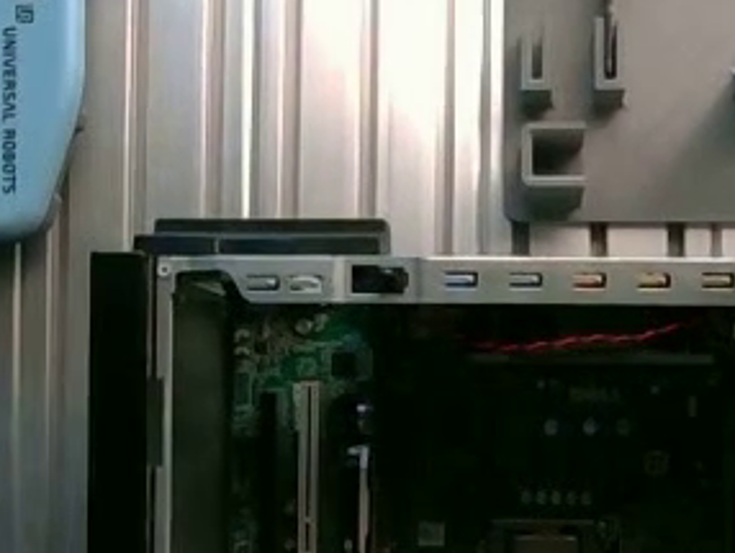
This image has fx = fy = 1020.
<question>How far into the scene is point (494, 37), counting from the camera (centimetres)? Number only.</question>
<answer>53.5</answer>
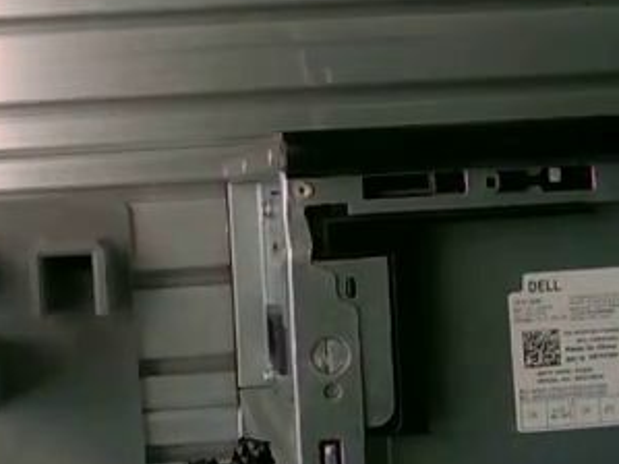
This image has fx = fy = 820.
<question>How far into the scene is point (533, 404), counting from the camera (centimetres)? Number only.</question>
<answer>23.5</answer>
